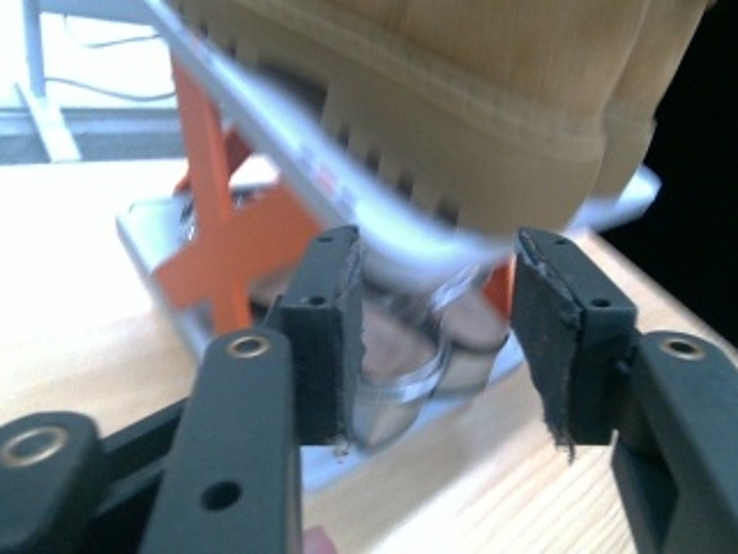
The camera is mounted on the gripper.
[INFO] the spot at pixel [164, 372] depth: 11.8 inches
[INFO] sensor-to-spot at pixel [649, 372] distance: 2.6 inches
[INFO] distant one of the spot at pixel [88, 93], the spot at pixel [388, 384]: The spot at pixel [88, 93]
[INFO] farther object (the spot at pixel [725, 178] | the spot at pixel [98, 51]): The spot at pixel [98, 51]
[INFO] the spot at pixel [430, 375] camera range: 9.6 inches
[INFO] measured distance the spot at pixel [88, 93] to the spot at pixel [725, 178]: 71.8 inches
